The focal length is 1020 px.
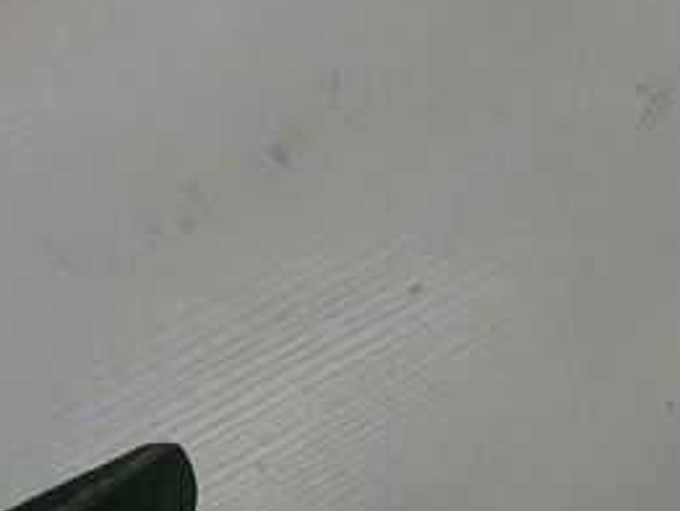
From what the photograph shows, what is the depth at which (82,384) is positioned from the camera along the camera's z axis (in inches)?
13.08

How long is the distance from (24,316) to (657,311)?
20.2cm

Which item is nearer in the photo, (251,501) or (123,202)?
(251,501)

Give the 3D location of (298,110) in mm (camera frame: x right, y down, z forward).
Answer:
(-12, -47, 349)

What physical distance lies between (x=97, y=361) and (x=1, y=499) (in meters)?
0.05

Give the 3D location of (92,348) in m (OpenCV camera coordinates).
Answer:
(-0.076, 0.030, 0.335)

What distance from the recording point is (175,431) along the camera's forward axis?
328mm

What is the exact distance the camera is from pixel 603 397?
12.72 inches

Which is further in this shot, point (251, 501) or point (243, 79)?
point (243, 79)

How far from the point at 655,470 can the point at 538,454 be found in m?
0.04

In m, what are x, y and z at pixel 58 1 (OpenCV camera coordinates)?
(-0.089, -0.082, 0.361)

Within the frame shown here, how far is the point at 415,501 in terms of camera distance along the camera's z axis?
31.9 centimetres

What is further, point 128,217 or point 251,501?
point 128,217

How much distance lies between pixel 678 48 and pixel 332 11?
0.12m

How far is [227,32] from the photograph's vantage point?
1.169ft

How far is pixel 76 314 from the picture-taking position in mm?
337

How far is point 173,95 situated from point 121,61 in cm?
2.0

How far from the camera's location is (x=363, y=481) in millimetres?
321

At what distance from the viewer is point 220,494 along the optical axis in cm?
32.2

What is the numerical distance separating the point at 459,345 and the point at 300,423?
0.185 feet

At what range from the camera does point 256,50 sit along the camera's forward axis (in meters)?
0.35
